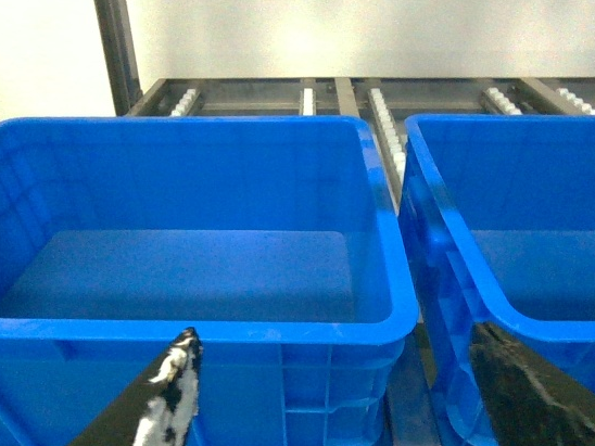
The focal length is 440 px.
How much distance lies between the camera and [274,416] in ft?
0.96

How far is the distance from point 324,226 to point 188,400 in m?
0.48

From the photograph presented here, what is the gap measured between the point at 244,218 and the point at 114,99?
21.64 inches

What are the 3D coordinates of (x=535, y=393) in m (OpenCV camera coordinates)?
(0.043, 0.031, 0.077)

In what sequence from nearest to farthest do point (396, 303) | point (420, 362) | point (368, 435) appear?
point (396, 303), point (368, 435), point (420, 362)

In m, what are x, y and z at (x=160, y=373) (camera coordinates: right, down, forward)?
(-0.025, 0.028, 0.080)

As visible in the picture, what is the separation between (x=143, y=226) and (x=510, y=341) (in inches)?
21.57

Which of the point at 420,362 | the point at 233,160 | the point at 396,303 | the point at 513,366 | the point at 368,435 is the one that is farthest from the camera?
the point at 233,160

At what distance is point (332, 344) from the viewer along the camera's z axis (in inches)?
9.56

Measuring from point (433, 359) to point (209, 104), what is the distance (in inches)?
35.37

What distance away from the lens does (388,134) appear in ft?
2.92

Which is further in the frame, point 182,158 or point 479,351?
point 182,158

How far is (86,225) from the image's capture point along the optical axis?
0.58 meters

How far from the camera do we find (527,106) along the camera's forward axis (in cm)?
104.2

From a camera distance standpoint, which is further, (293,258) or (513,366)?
(293,258)

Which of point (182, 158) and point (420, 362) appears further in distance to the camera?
point (182, 158)

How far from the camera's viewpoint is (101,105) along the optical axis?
0.94 meters

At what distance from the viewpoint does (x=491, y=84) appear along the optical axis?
1.09 m

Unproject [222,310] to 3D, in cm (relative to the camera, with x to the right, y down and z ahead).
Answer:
(-8.3, 9.6, 47.5)

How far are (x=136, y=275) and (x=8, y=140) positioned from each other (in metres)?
0.20

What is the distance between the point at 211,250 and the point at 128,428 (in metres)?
0.49

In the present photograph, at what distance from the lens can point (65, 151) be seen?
0.52 metres

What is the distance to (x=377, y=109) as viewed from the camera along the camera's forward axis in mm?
992
